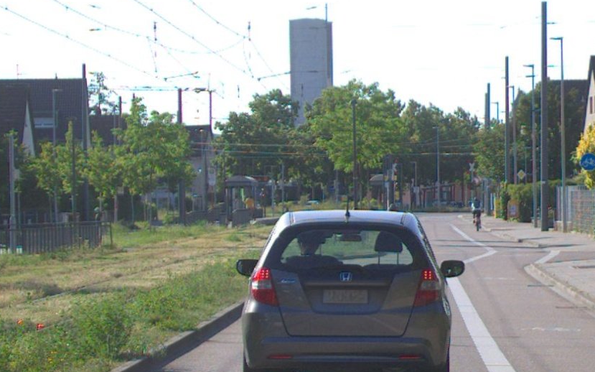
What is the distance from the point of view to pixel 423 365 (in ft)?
61.1

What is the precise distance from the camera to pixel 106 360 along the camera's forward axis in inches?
891

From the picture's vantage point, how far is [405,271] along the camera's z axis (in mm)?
19951

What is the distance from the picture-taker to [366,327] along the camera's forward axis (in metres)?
18.6

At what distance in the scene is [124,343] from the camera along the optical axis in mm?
23353
